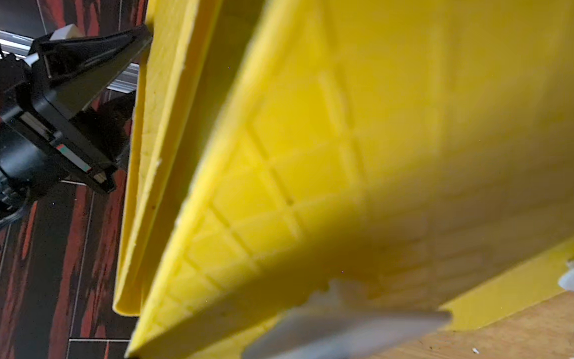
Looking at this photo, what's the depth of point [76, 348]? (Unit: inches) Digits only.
17.9
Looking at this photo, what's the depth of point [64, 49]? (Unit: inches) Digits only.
7.9
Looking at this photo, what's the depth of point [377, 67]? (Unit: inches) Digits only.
1.7
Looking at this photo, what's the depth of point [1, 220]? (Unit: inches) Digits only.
8.1
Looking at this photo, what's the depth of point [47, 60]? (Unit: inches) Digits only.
7.5
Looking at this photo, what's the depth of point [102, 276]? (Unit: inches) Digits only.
19.2
